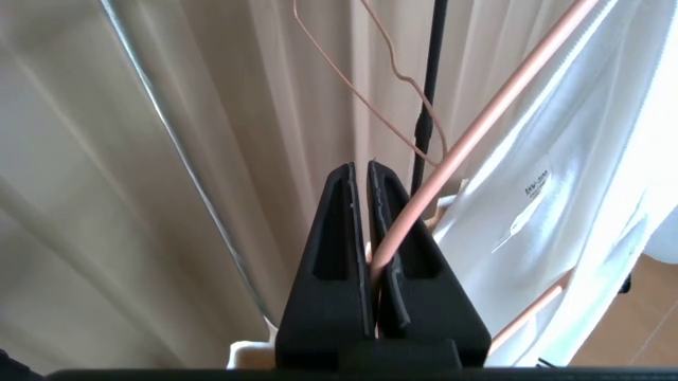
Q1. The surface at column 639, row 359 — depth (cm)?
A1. 109.7 cm.

